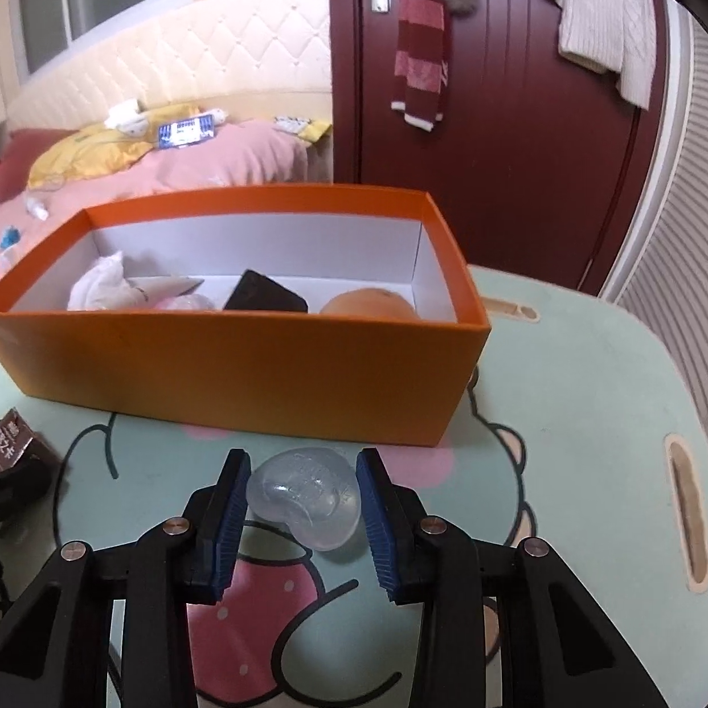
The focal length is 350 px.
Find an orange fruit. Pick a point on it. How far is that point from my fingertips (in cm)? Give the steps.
Where the fingertips would meet: at (306, 464), depth: about 12.9 cm
Orange fruit: at (368, 303), depth: about 16.7 cm
Ahead = object depth - fingertip depth = 16.7 - 12.9 = 3.8 cm
Right of the fingertips: about 3.1 cm
Down from the fingertips: about -6.8 cm
Distance = sqrt(ahead^2 + right^2 + down^2) = sqrt(3.8^2 + 3.1^2 + (-6.8)^2) = 8.4 cm
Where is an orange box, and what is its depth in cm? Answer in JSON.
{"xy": [246, 375], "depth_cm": 12.3}
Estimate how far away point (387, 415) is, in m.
0.131
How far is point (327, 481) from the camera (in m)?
0.110
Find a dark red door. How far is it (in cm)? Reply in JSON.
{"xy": [491, 124], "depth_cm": 56.7}
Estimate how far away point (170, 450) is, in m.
0.147
